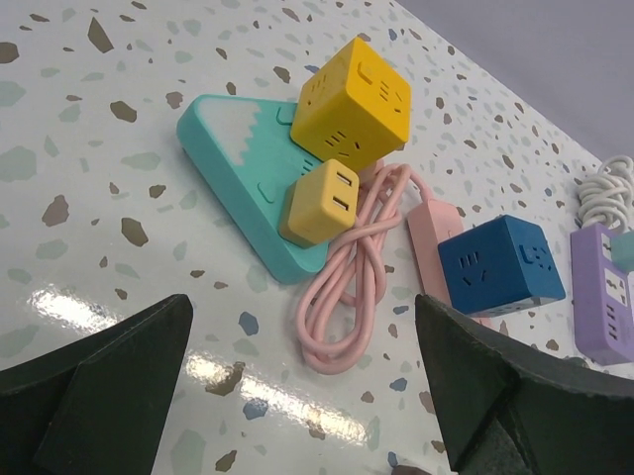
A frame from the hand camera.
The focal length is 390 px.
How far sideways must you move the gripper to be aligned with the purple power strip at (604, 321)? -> right: 290 mm
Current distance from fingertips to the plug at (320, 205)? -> approx. 78 mm
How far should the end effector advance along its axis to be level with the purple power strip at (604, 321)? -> approx. 111 mm
